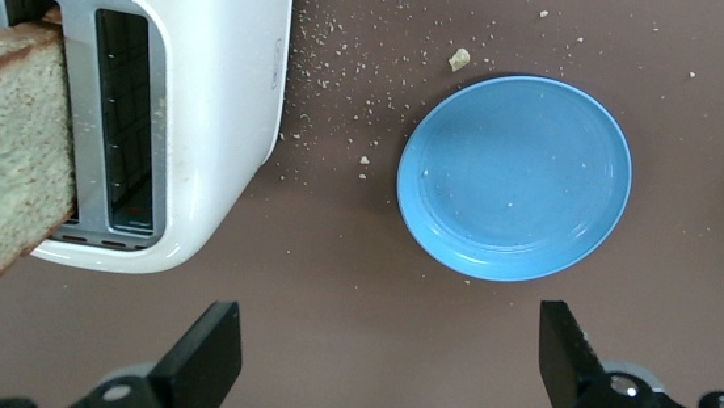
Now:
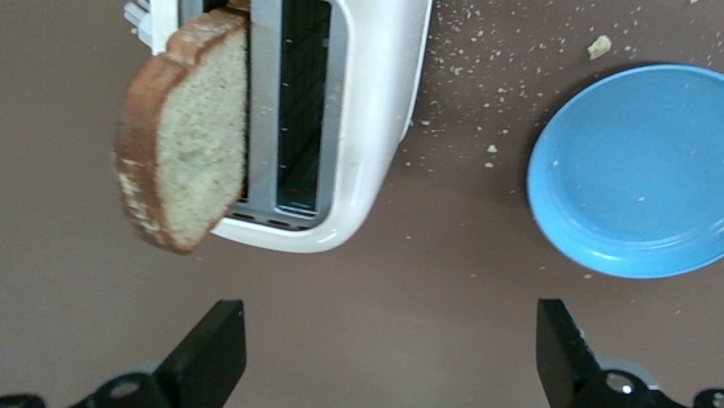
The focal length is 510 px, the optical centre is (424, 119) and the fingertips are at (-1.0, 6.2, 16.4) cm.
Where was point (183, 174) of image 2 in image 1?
out of view
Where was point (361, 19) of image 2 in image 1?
[176, 33]
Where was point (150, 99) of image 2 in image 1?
out of view
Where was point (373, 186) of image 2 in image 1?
[218, 202]
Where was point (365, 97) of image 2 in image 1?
[190, 112]
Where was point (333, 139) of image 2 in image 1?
[162, 155]
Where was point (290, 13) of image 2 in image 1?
[116, 28]
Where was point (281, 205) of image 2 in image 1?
[117, 225]
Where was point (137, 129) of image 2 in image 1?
out of view
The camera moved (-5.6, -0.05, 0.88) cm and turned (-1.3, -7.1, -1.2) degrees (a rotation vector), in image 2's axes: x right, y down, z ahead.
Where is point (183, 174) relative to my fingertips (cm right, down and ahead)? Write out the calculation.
In image 1: out of view, so can't triangulate
Depth ≈ 23.0 cm
Right of the camera = (x - centre x) × depth / focal length = (183 - 424) × 23.0 / 510 = -10.9 cm
Down from the camera = (y - centre y) × depth / focal length = (174 - 119) × 23.0 / 510 = 2.5 cm
From the fingertips = (right, down, depth) - fingertips = (-10.9, 2.5, 23.0) - (-1.0, 6.2, 16.4) = (-9.9, -3.7, 6.6) cm
Would closing now pinch that exact spot? no
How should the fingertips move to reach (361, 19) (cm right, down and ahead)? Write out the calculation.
In image 1: (176, 33)
Lens distortion: small
With the camera's turn undone = (176, 33) rotated by (1.3, 7.1, 1.2) degrees = (251, 21)
Disparity in x = 251 - 361 = -110 px
Pixels from centre = 251 - 424 = -173 px
Depth = (focal length × move right - pixels from centre × move ahead) / disparity = (510 × (-5.6) - (-173) × 0.88) / (-110) = (-2856 - (-152.24)) / (-110) = -2703.76 / (-110) = 24.6 cm
Right of the camera = (x - centre x) × depth / focal length = (361 - 424) × 24.6 / 510 = -3.0 cm
Down from the camera = (y - centre y) × depth / focal length = (19 - 119) × 24.6 / 510 = -4.8 cm
From the fingertips = (right, down, depth) - fingertips = (-3.0, -4.8, 24.6) - (-1.0, 6.2, 16.4) = (-2.0, -11.0, 8.2) cm
Would closing now pinch that exact spot? no
